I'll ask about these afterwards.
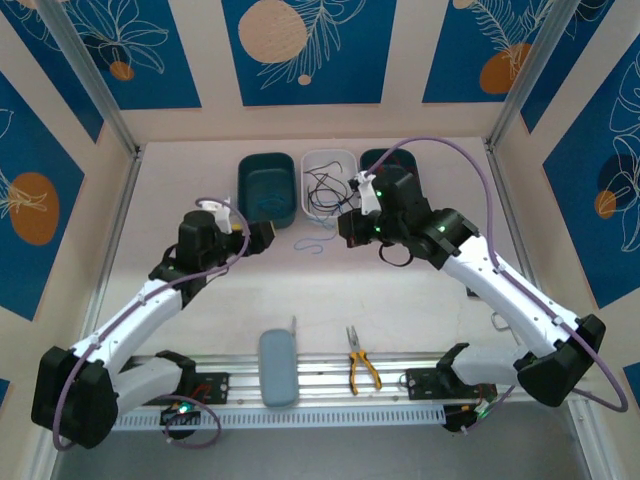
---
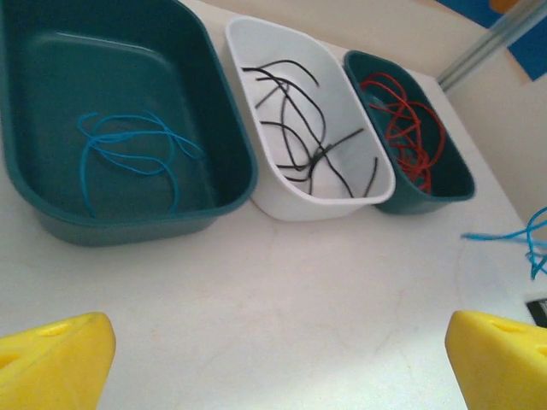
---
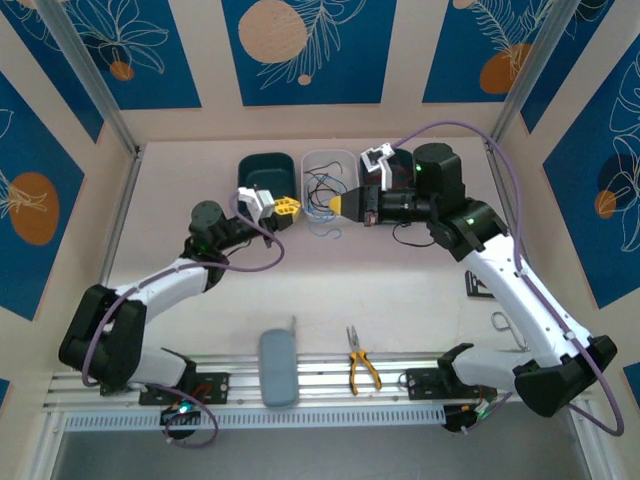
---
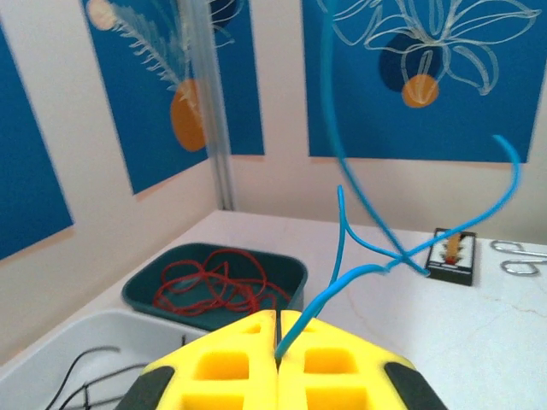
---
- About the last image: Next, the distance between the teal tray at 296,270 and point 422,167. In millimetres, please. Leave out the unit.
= 367
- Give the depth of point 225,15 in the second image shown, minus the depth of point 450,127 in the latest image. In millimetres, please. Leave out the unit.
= -150
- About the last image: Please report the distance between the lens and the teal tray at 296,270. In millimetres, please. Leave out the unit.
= 485
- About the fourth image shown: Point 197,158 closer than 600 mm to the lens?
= no
